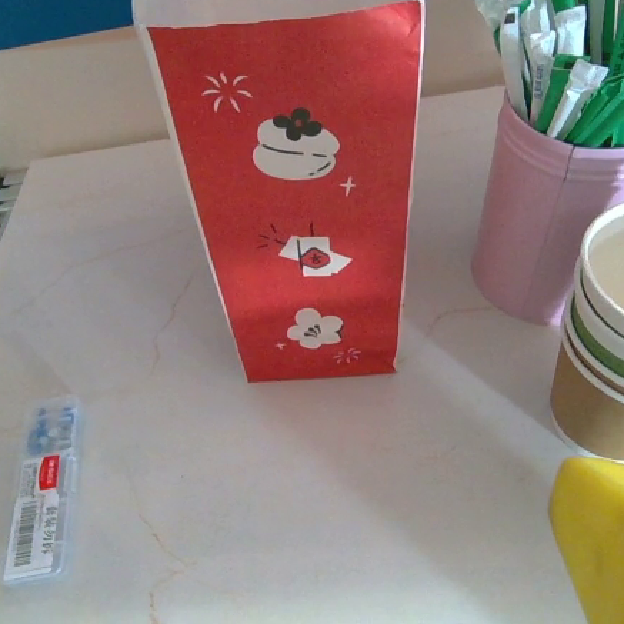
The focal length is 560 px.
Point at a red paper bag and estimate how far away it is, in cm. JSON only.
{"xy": [284, 44], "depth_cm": 21.9}
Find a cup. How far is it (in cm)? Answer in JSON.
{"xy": [549, 187], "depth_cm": 32.2}
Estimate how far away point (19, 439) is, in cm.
41.6
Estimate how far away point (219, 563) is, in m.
0.337
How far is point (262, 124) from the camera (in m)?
0.251
